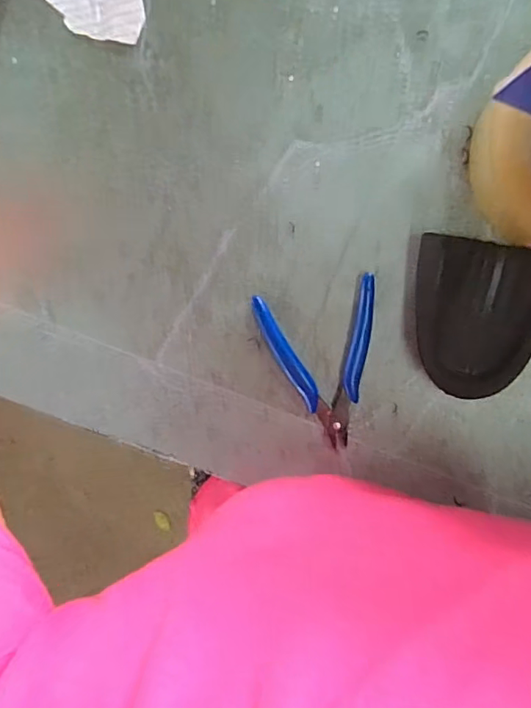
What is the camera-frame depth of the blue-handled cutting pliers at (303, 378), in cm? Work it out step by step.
Opposite edges: (370, 273), (334, 449)
True size across the view ≈ 12.9 cm
Apparent size = √((370 − 334)² + (449 − 273)²) = 180 px
Focal length ≈ 530 px
Distance from the camera = focal length × true size / apparent size = 530 × 12.9 / 180 = 38.0 cm
